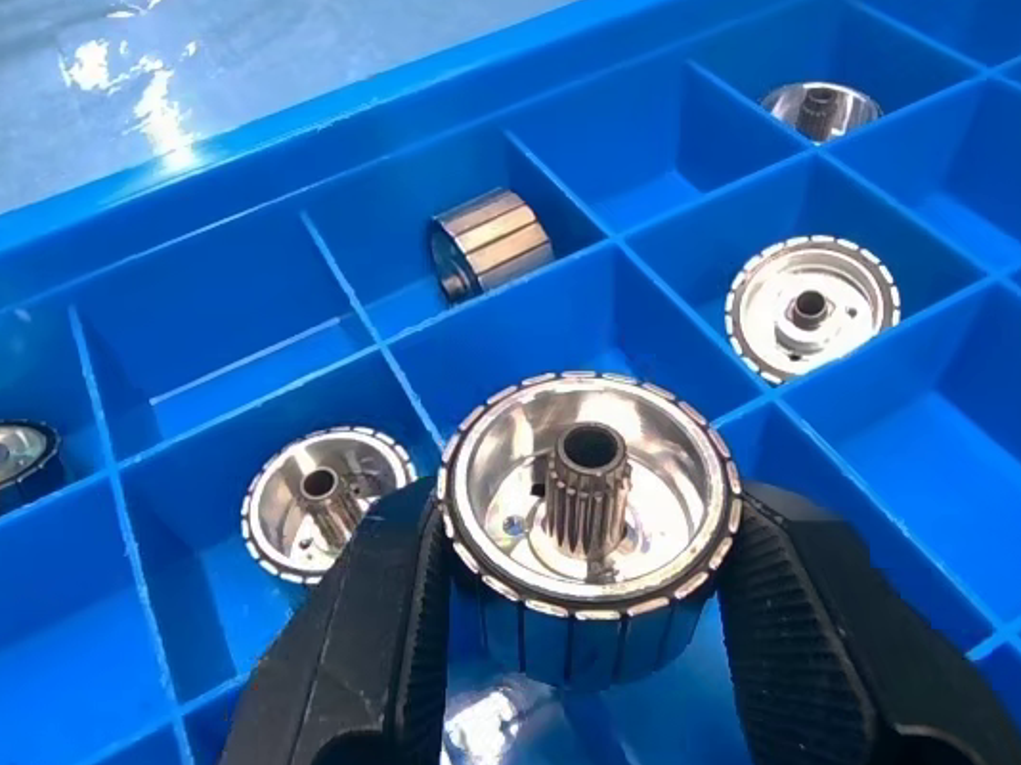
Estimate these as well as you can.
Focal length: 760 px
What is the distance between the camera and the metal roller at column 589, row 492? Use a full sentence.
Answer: Relative to the camera, the metal roller at column 589, row 492 sits at a depth of 3.2 inches.
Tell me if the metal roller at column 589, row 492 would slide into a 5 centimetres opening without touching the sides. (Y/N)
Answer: Y
